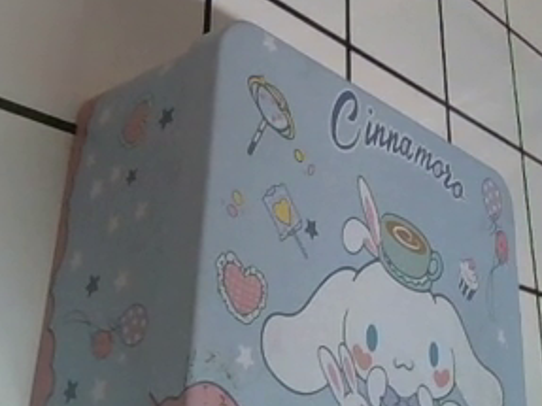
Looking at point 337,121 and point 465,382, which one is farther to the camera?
point 465,382

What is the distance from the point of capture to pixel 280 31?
0.355 m

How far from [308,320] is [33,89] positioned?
12.0cm

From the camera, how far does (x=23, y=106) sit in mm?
242

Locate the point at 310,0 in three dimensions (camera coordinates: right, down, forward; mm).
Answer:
(20, -104, 378)

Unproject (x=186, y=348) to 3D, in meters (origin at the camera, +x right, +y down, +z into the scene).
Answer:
(-0.021, 0.035, 0.182)

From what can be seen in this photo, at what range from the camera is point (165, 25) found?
29.8 cm

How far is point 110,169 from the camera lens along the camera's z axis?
0.761 ft

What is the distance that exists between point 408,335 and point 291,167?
0.235 feet

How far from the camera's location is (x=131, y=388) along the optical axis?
7.60 inches

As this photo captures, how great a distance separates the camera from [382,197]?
25.1cm

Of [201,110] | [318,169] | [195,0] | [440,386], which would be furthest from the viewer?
[195,0]

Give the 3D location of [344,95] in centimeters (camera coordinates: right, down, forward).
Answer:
(2.4, -3.6, 24.5)

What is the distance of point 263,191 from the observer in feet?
0.683

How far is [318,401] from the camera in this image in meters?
0.210

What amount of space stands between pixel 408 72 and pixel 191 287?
0.288 m

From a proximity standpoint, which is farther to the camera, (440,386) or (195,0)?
(195,0)

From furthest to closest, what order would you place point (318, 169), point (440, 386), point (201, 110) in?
point (440, 386), point (318, 169), point (201, 110)

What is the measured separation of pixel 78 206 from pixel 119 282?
0.041 m

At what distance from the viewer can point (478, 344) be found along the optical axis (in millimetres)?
280

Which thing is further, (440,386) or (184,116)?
(440,386)

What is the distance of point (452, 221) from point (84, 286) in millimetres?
138

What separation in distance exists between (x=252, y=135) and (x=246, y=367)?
0.206ft
